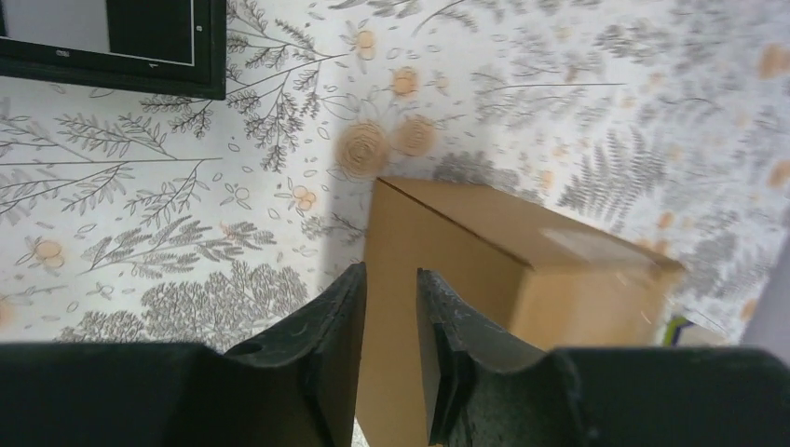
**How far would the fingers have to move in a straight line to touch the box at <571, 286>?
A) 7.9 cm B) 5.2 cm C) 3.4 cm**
A

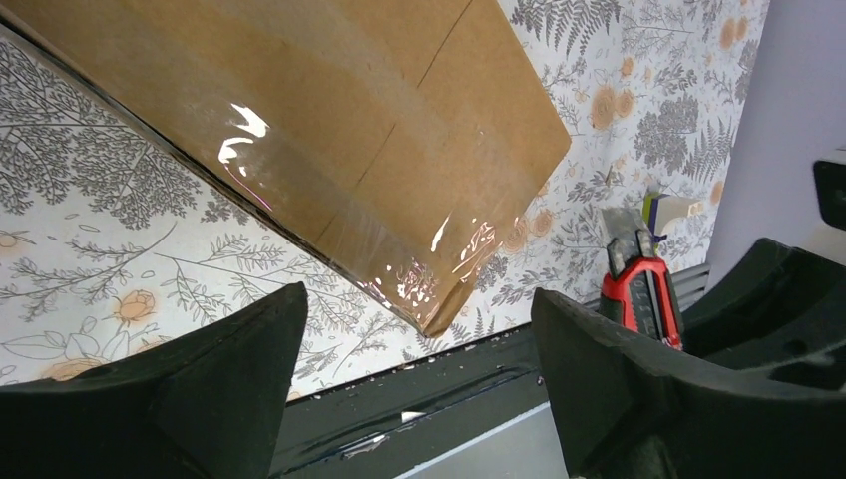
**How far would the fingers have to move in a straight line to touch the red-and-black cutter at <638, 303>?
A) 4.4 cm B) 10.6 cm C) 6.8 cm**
B

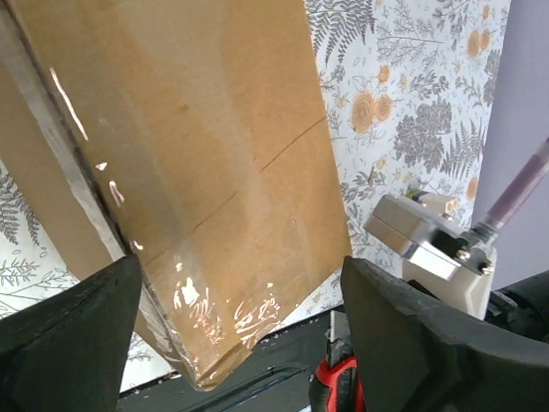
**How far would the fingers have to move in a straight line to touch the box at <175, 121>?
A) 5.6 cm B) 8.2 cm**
A

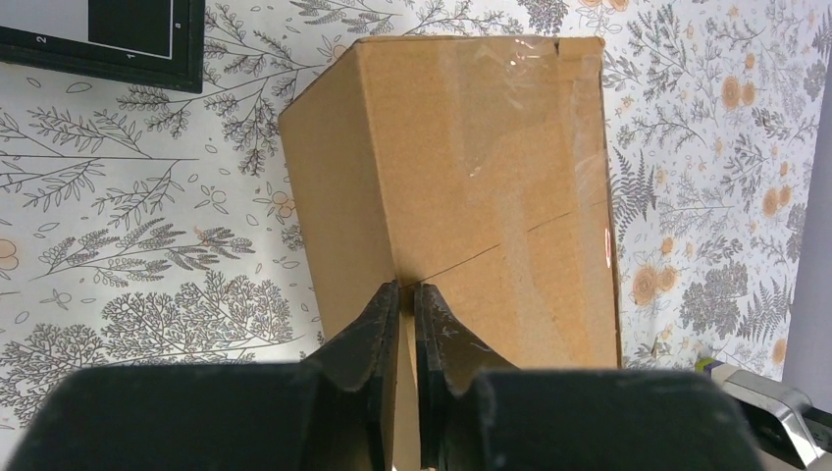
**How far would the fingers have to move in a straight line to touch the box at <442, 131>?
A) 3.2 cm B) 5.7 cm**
B

